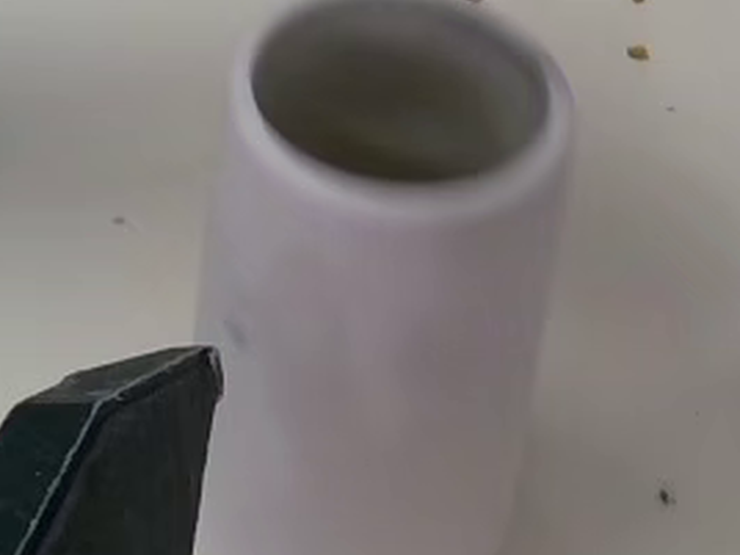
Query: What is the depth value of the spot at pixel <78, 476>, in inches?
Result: Close to 2.8 in.
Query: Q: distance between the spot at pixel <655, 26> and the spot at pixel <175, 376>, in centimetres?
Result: Just about 37.1 cm.
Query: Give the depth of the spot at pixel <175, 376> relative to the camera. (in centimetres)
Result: About 9.3 cm.
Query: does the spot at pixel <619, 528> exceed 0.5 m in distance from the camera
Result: no
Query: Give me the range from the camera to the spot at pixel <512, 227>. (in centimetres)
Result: Roughly 17.7 cm from the viewpoint.
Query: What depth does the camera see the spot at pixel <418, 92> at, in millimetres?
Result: 199 mm from the camera.
